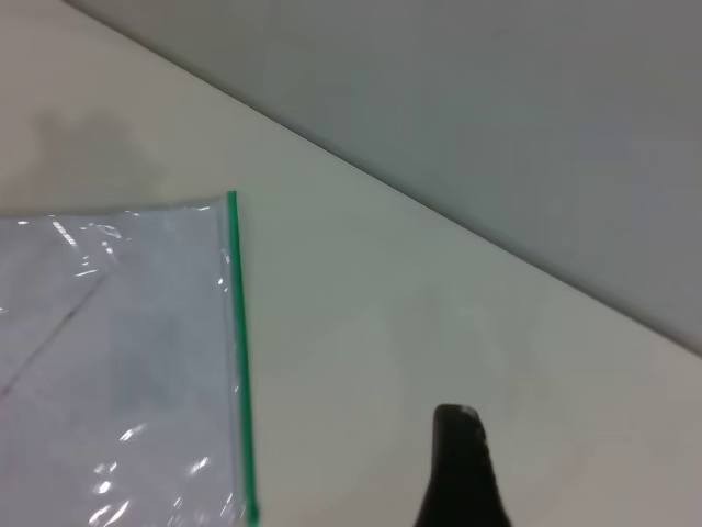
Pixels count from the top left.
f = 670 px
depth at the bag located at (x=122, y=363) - 62.1 cm.
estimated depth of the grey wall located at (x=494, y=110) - 56.3 cm.
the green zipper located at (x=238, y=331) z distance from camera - 65.3 cm.
